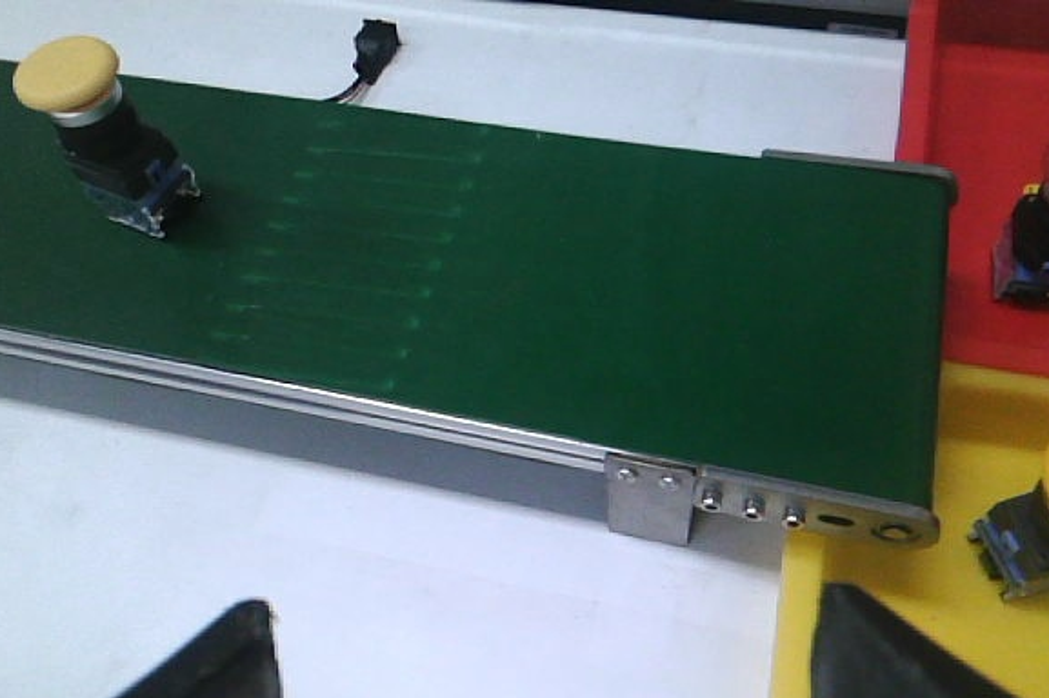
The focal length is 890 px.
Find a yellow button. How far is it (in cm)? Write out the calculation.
Location: (69, 71)
Endpoints: (15, 74), (115, 74)
Span in the image = 115 − 15 = 100 px
Physical span ≈ 3.9 cm
Depth = focal length × physical span / span in the image = 890 × 3.9 / 100 = 34.7 cm
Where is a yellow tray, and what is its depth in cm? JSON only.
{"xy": [1048, 646], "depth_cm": 33.6}
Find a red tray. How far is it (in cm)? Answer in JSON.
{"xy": [1011, 73], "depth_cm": 48.0}
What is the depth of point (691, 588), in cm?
36.1
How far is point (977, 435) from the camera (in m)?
0.376
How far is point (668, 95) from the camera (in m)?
0.500
